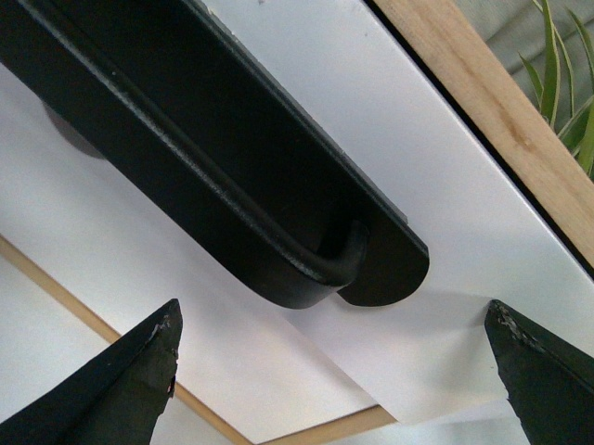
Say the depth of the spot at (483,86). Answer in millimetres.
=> 81 millimetres
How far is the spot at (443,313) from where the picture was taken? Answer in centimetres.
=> 11.1 centimetres
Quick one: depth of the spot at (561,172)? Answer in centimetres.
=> 8.5 centimetres
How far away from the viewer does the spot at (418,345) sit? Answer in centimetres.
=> 11.8 centimetres
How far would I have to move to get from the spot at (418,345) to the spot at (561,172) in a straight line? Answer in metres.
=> 0.064 metres
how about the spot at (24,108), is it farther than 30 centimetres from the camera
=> nope
